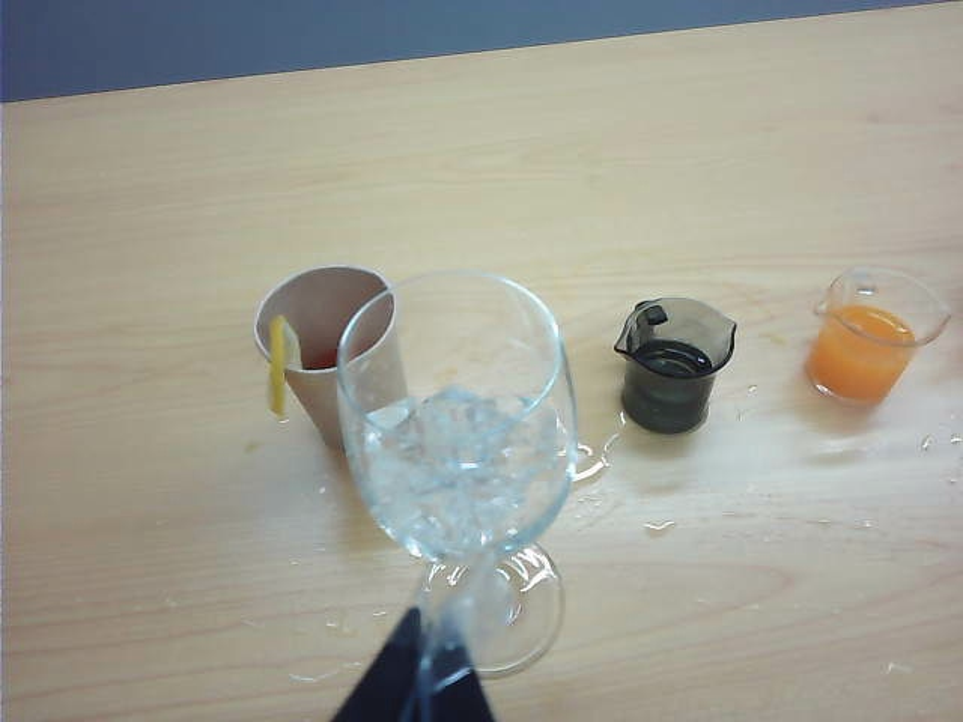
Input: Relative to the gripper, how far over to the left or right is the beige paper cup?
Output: Left: 9.2cm.
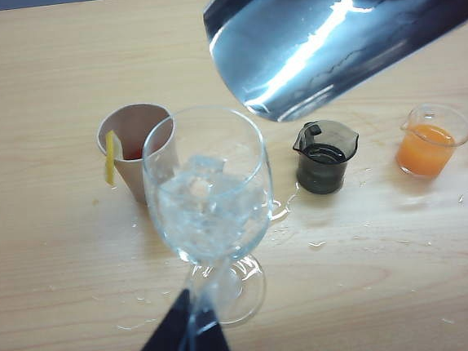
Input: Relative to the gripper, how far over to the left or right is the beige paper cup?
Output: Left: 9.3cm.
